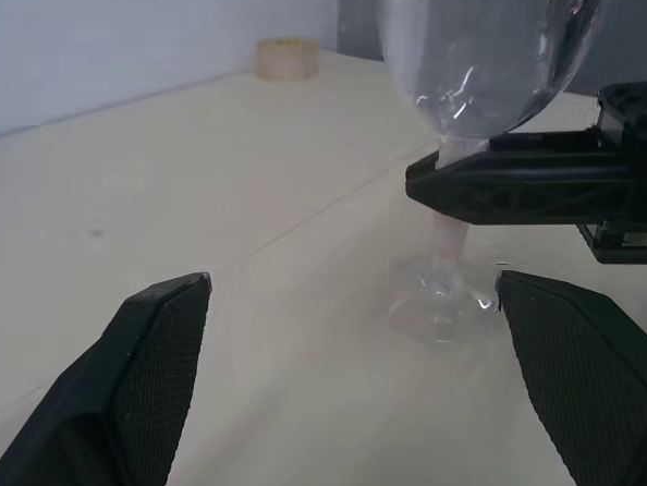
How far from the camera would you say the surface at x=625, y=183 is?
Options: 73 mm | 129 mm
129 mm
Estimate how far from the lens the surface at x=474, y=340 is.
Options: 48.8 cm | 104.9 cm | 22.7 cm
22.7 cm
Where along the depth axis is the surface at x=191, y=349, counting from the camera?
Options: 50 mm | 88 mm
88 mm
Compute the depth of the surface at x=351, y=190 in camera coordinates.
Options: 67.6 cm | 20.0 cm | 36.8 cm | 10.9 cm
36.8 cm
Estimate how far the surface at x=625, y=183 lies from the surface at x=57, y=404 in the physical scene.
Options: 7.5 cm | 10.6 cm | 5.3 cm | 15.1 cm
15.1 cm
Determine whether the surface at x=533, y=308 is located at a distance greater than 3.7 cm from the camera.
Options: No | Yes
Yes
